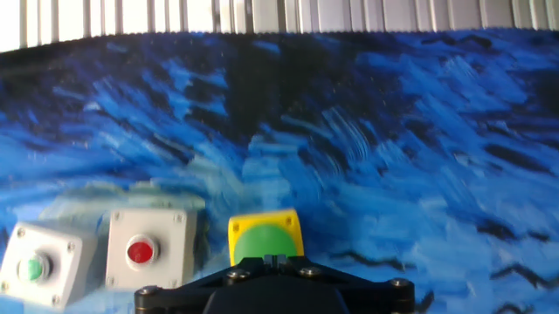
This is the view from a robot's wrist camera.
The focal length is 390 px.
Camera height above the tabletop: 447 mm.
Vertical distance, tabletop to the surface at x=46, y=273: 76 mm.
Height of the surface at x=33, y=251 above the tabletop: 70 mm.
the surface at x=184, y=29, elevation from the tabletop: 0 mm.
